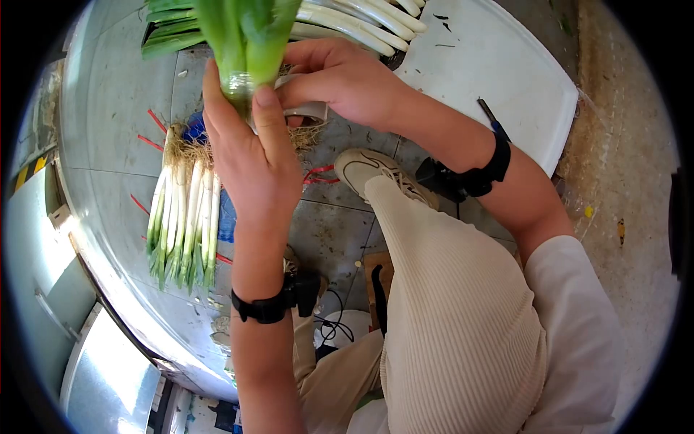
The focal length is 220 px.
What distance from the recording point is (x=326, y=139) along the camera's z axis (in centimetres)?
47.9

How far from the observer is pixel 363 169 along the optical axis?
465 mm

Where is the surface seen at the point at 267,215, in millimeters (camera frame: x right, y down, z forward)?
(-69, -9, 184)

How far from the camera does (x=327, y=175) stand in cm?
52.3

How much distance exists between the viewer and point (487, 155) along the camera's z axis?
0.17 metres

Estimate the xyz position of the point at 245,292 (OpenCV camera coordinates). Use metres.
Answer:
(-0.108, 0.072, 0.213)

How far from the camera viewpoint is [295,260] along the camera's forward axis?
653 millimetres

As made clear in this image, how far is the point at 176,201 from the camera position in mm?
471

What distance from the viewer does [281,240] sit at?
20.7 centimetres

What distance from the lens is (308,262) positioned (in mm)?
664

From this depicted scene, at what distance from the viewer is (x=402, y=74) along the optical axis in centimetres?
37.9

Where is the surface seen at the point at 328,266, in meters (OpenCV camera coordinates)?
(-0.058, 0.126, 0.672)
